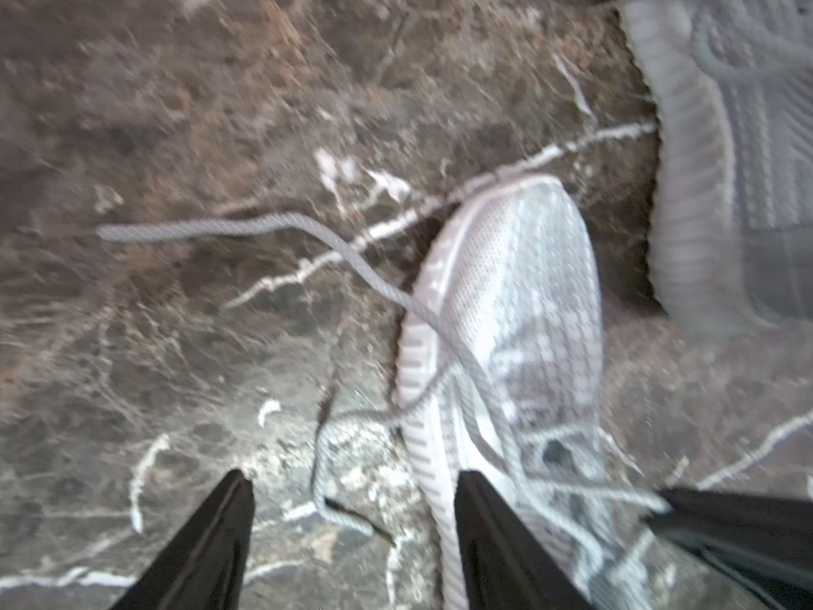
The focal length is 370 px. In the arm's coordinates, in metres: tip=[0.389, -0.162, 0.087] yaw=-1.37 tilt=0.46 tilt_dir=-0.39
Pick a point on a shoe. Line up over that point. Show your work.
Shoe: at (760, 36)
Spot straight below the gripper: (312, 386)
Error right in the image ≈ 0.170 m
Error up in the image ≈ 0.135 m
Image right, in the arm's axes = (cos(yaw), sin(yaw)) = (cos(-1.37), sin(-1.37)) = (0.199, -0.980)
Image up, in the arm's axes = (-sin(yaw), cos(yaw)) = (0.980, 0.199)
Move = error right × image right + error up × image up = 0.170 × (0.199, -0.980) + 0.135 × (0.980, 0.199) = (0.166, -0.140) m
New position = tip + move = (0.389, -0.162) + (0.166, -0.140) = (0.555, -0.302) m
Distance to move = √(0.166² + (-0.140)²) = 0.217 m
Lined up before moving (within 0.02 m)? 0.217 ≥ 0.02, so no
